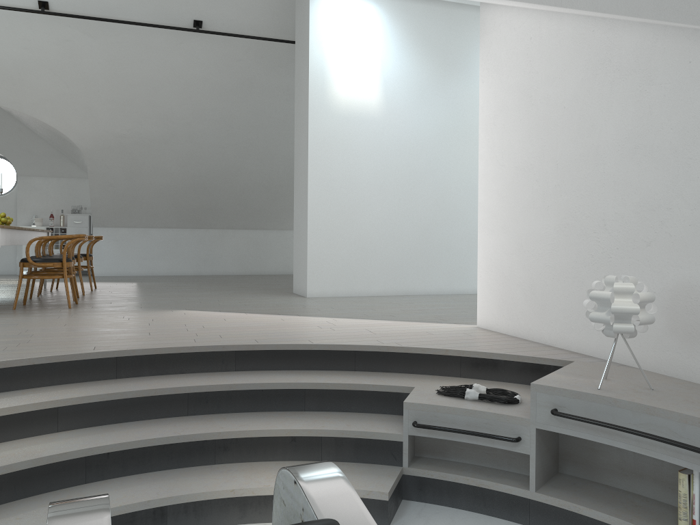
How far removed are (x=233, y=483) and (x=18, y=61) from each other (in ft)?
24.6

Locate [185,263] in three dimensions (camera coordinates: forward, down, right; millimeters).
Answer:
(11787, 374, -3198)

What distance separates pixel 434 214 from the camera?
7.87 metres

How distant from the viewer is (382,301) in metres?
6.87

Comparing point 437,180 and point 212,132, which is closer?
point 437,180

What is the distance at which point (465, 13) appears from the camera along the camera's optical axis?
315 inches

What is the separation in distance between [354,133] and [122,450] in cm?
521

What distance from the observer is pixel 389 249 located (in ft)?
25.2

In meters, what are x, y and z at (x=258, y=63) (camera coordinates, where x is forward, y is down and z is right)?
(8.97, -2.67, -1.35)

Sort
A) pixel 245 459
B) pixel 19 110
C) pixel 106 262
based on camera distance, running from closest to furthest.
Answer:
pixel 245 459 < pixel 19 110 < pixel 106 262

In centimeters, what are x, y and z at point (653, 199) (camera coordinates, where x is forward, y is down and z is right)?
(320, -23, 161)

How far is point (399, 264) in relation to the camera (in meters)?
7.71

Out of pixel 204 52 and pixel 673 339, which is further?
pixel 204 52

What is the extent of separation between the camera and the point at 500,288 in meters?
4.57

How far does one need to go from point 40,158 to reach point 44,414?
9.46 meters

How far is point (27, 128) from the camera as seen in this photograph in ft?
35.3

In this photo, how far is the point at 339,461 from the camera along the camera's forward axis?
3283 millimetres

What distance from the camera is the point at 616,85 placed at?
136 inches

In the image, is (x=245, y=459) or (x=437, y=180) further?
(x=437, y=180)

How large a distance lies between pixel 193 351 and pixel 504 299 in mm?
2264

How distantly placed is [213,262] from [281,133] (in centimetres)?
322

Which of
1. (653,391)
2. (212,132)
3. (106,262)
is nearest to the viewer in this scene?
(653,391)

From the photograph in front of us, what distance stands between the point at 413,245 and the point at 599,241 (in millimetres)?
4249
